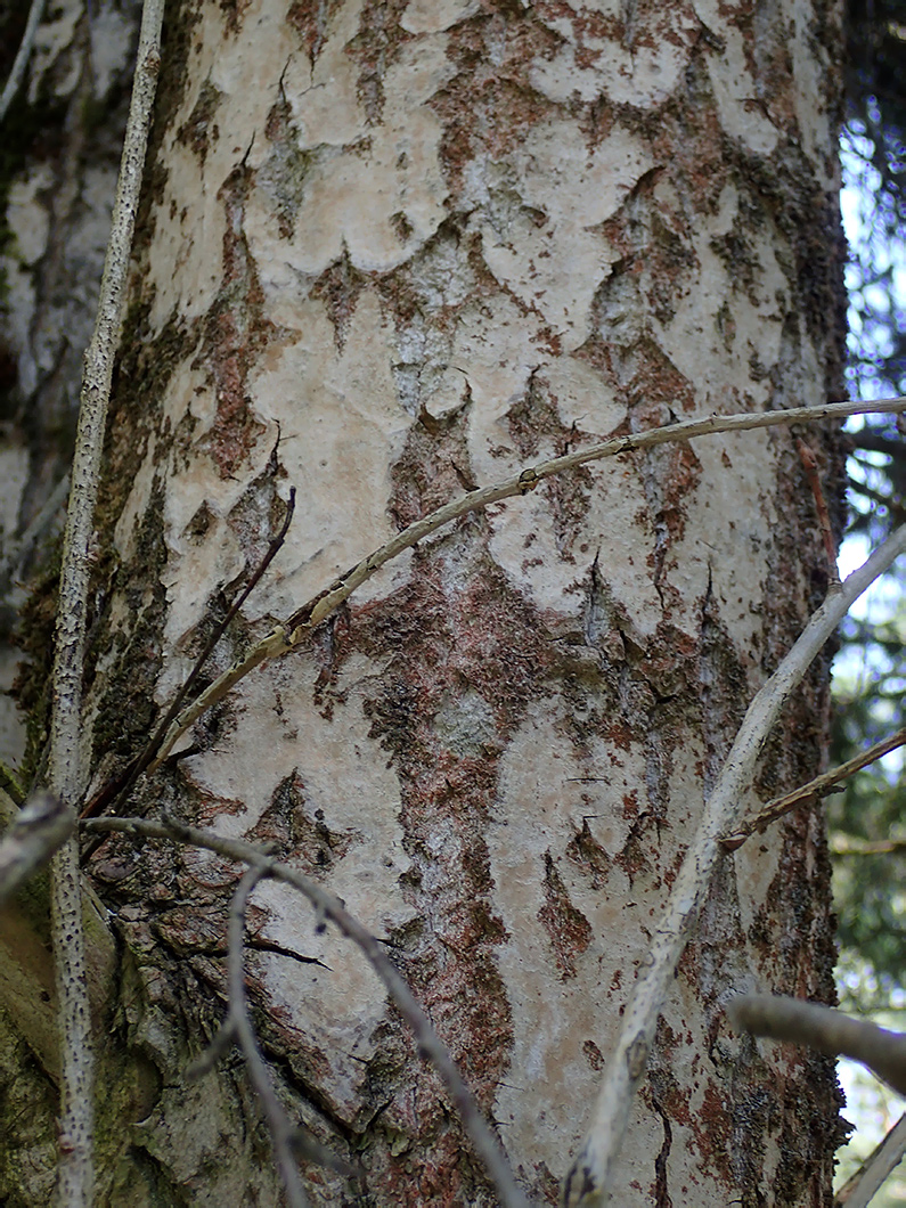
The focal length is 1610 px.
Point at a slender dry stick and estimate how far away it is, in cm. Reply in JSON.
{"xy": [197, 668], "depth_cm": 64.2}
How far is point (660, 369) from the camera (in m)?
0.736
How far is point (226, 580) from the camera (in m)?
0.704
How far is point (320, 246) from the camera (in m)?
0.746
